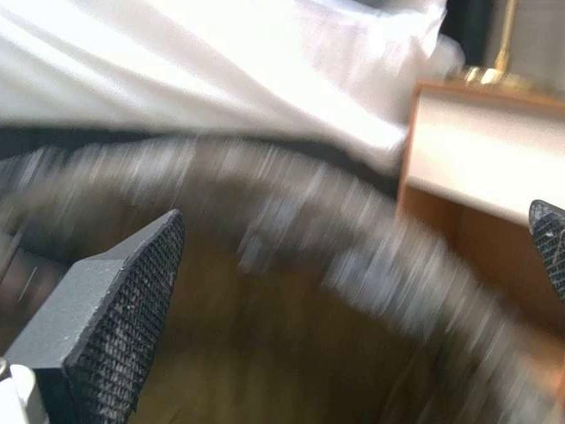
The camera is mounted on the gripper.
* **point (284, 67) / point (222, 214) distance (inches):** 22.2
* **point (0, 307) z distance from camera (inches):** 7.5
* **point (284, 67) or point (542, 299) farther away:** point (542, 299)
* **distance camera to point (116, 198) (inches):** 8.8
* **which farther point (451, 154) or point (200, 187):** point (451, 154)
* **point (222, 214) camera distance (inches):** 9.6
